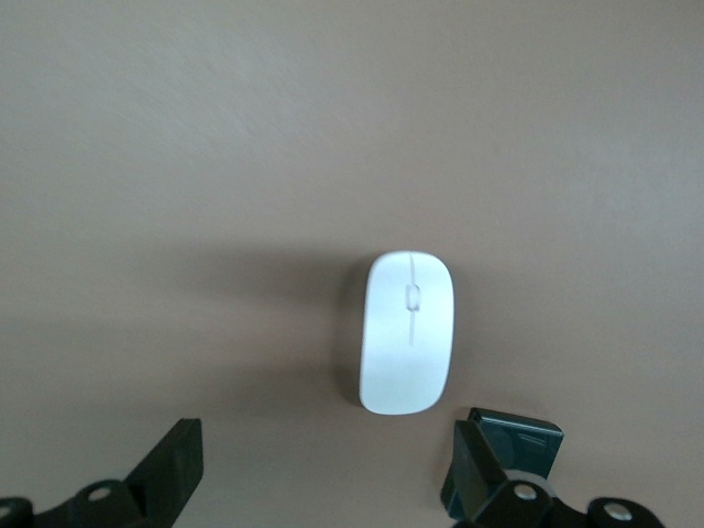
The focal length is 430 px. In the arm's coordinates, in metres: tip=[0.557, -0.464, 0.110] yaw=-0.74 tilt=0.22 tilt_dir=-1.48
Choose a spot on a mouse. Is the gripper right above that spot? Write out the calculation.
Mouse: at (406, 332)
Going straight down, the gripper lands at: (308, 319)
Gap right in the image ~ 0.059 m
Gap up in the image ~ -0.004 m
Image right, in the arm's axes = (cos(yaw), sin(yaw)) = (cos(-0.74), sin(-0.74)) = (0.738, -0.674)
Image up, in the arm's axes = (-sin(yaw), cos(yaw)) = (0.674, 0.738)
Move = gap right * image right + gap up * image up = 0.059 * (0.738, -0.674) + (-0.004) * (0.674, 0.738) = (0.041, -0.043) m
New position = tip + move = (0.557, -0.464) + (0.041, -0.043) = (0.598, -0.507) m
Length of the move = sqrt(0.041**2 + (-0.043)**2) = 0.059 m
Lined up (within 0.02 m)? 0.059 >= 0.02, so no
